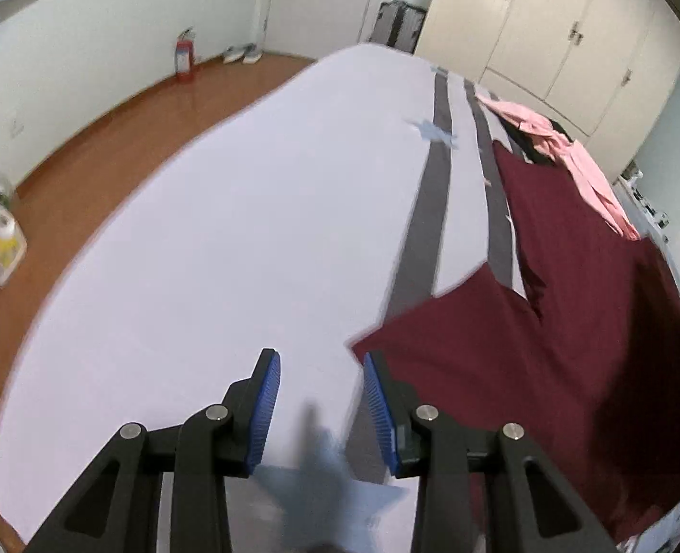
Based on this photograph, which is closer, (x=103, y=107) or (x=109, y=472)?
(x=109, y=472)

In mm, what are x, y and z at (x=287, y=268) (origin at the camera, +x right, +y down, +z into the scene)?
(-42, -6, 232)

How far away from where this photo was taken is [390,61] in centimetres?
70.0

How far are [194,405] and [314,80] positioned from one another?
57.0 centimetres

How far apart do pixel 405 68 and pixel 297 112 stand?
1.751 feet

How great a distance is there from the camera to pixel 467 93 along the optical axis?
0.69m

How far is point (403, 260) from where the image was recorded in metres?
0.26

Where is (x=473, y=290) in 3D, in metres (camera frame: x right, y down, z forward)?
(0.123, 0.013, 0.251)

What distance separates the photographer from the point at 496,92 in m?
1.22

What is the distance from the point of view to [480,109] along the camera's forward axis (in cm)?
62.1

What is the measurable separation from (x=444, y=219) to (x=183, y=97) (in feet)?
5.28

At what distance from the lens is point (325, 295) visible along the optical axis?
0.743 ft

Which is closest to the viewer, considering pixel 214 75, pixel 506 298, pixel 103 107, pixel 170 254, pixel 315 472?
pixel 315 472

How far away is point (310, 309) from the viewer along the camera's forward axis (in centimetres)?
21.7

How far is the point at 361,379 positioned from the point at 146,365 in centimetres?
15.1

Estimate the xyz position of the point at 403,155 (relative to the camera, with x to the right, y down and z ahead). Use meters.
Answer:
(0.088, -0.164, 0.370)

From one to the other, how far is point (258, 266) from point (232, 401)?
0.15 metres

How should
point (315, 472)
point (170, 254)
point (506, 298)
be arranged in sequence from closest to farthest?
1. point (315, 472)
2. point (170, 254)
3. point (506, 298)

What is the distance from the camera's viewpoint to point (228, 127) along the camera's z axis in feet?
1.08

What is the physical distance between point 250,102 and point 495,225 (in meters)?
1.46

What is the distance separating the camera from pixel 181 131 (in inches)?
41.69

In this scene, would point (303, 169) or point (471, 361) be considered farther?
point (303, 169)

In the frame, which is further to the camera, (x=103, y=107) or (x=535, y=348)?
(x=103, y=107)
